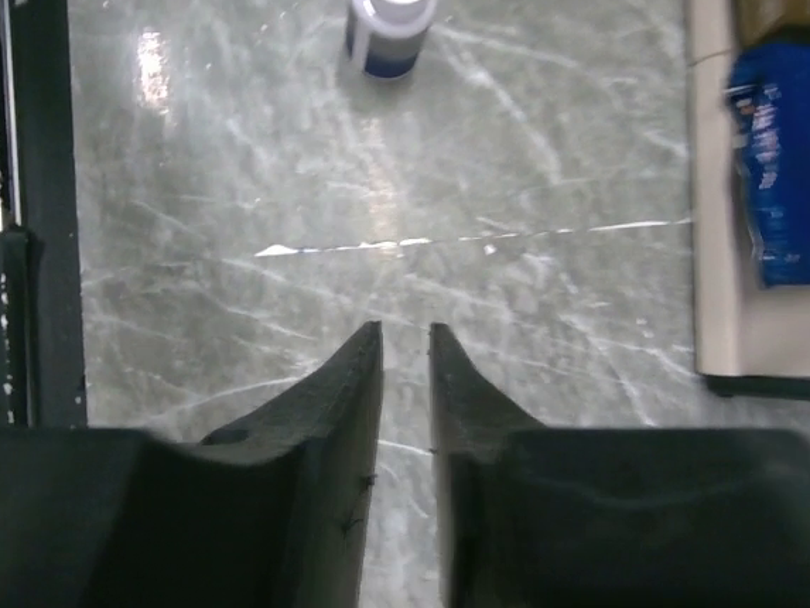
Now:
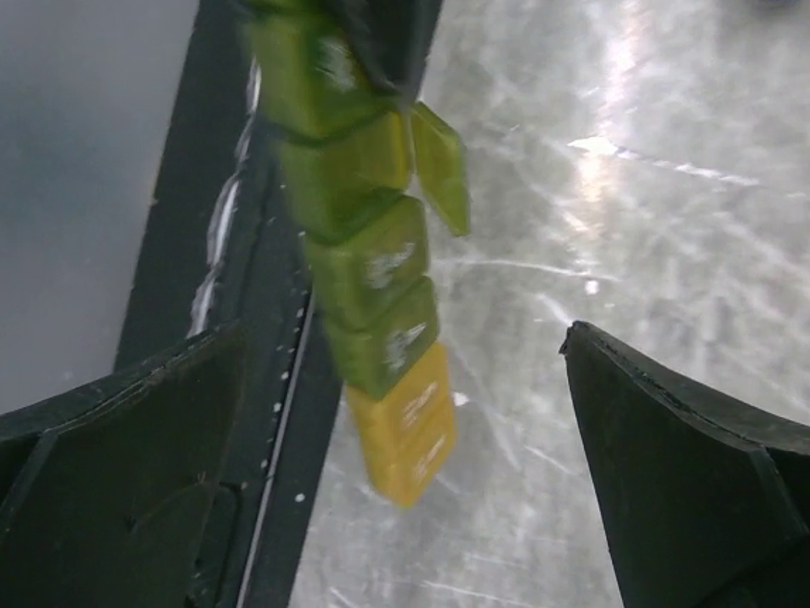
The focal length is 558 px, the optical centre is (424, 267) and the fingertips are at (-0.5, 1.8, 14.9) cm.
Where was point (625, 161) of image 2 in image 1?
[310, 257]
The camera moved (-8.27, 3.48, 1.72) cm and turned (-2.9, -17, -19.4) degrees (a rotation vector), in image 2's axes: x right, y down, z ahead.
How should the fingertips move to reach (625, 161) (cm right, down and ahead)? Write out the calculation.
In image 1: (310, 257)
Lens distortion: small
Without the rotation = (310, 257) rotated by (2.9, 17, 19.4) degrees = (489, 220)
Parallax in x = 489 - 625 = -136 px
Pixels from centre = 489 - 424 = 65 px
Depth = (focal length * move right - pixels from centre * move ahead) / parallax = (558 * (-8.27) - 65 * 1.72) / (-136) = (-4614.66 - 111.8) / (-136) = -4726.46 / (-136) = 34.8 cm
Right of the camera = (x - centre x) * depth / focal length = (625 - 424) * 34.8 / 558 = 12.5 cm
Down from the camera = (y - centre y) * depth / focal length = (161 - 267) * 34.8 / 558 = -6.6 cm
Offset = (right, down, depth) - fingertips = (12.5, -6.6, 34.8) - (-0.5, 1.8, 14.9) = (13.0, -8.4, 19.9) cm
Between the fingers? no
